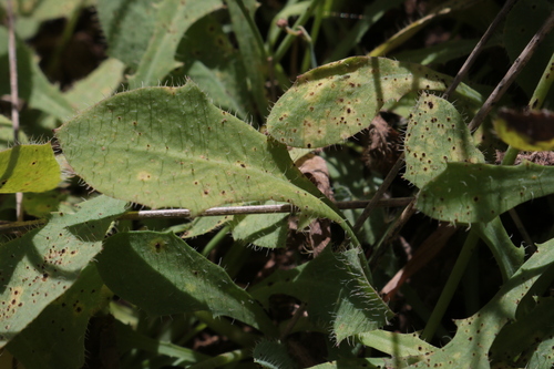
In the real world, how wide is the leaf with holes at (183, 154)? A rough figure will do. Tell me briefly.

roughly 26 millimetres

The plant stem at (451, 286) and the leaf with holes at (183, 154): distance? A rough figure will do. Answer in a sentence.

I'd say 69 millimetres.

